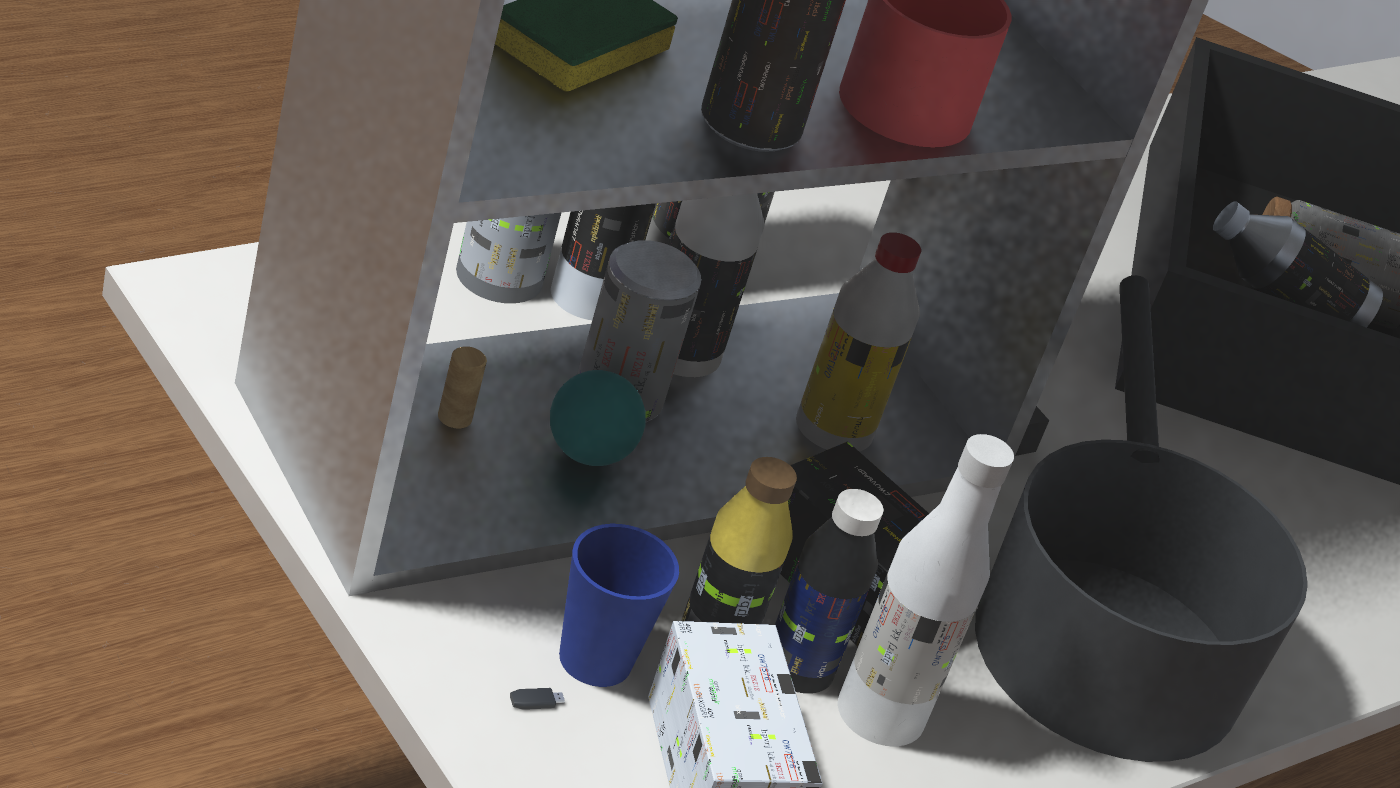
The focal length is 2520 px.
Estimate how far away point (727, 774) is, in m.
1.484
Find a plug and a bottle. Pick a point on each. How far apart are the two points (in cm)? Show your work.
Plug: at (536, 698), depth ≈ 158.4 cm
Bottle: at (829, 591), depth ≈ 160.0 cm
Difference in the image plane ≈ 19.7 cm
Depth difference = 160.0 − 158.4 = 1.6 cm
Total distance = √(difference in the image plane² + depth difference²) = √(19.7² + 1.6²) = 19.8 cm
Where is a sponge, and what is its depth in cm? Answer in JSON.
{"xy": [583, 36], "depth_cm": 156.8}
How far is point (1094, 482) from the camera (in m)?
1.781
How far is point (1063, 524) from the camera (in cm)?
179.9
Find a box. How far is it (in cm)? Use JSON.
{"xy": [729, 710], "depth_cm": 152.6}
